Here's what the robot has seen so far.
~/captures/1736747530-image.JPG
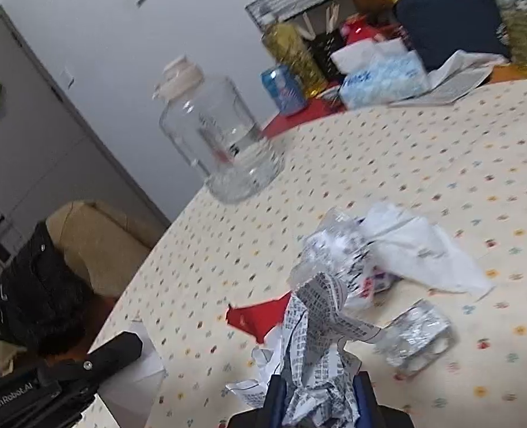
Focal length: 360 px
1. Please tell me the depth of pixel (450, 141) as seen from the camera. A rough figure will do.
360 mm
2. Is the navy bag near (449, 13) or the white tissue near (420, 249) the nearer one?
the white tissue
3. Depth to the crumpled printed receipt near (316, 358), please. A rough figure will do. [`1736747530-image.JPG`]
106 mm
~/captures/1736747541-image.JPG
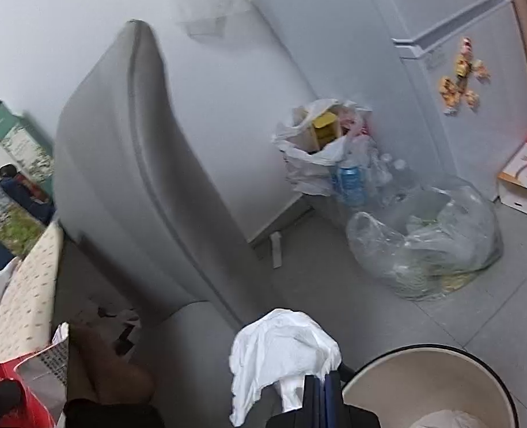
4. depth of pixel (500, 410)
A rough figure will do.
288 mm
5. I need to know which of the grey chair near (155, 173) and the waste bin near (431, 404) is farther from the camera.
the waste bin
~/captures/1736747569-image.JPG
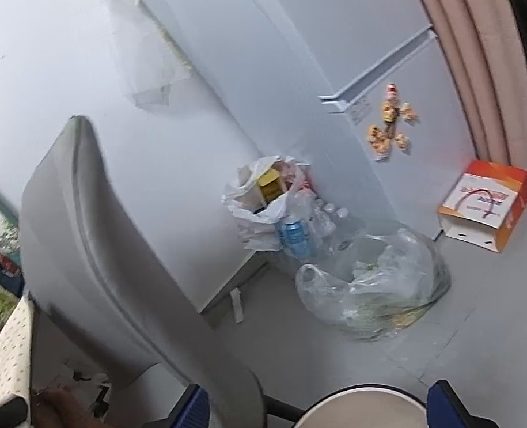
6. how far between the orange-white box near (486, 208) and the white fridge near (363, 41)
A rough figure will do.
568 mm
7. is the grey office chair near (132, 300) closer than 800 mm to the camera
yes
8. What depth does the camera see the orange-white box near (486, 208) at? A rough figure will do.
861 mm
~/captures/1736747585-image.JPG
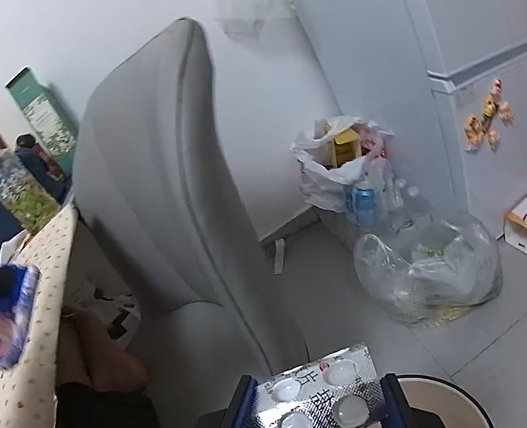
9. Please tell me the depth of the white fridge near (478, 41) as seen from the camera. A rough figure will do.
595 mm
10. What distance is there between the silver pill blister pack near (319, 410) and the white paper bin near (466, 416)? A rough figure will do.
379 mm
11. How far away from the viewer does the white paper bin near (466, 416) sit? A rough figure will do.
330 mm
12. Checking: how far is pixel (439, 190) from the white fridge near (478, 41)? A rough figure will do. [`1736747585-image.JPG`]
429 mm
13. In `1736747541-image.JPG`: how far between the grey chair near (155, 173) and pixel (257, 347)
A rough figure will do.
216 mm
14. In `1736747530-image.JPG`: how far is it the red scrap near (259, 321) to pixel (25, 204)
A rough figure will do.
1667 mm
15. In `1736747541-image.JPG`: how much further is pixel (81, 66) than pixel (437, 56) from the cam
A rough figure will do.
244 mm
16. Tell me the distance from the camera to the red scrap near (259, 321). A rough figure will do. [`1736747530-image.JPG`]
283 mm
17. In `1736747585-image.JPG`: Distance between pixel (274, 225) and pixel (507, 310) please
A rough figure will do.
856 mm
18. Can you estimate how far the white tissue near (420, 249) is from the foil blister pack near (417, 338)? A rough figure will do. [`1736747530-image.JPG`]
77 mm
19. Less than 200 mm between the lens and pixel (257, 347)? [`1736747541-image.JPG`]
yes
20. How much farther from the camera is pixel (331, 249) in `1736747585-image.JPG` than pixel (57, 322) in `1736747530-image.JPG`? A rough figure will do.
589 mm
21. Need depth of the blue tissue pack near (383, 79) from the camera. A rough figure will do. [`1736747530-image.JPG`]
505 mm
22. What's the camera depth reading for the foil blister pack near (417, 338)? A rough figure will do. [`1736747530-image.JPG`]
178 mm
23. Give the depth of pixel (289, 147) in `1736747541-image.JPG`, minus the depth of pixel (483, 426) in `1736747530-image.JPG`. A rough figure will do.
884 mm
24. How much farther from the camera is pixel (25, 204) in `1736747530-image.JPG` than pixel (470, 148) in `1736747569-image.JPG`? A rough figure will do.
455 mm
